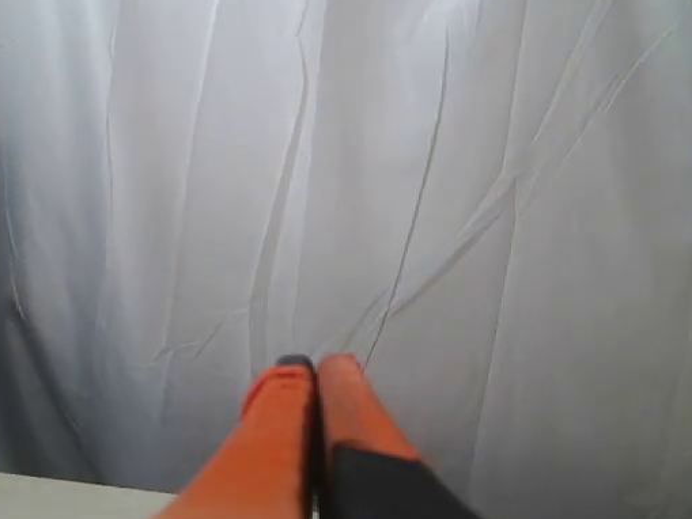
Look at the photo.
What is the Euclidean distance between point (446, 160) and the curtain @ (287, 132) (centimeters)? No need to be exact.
20 centimetres.
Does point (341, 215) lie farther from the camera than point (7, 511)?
Yes.
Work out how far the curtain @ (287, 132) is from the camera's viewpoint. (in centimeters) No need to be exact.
80 centimetres.
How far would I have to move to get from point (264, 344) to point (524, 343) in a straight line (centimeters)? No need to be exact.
33 centimetres.
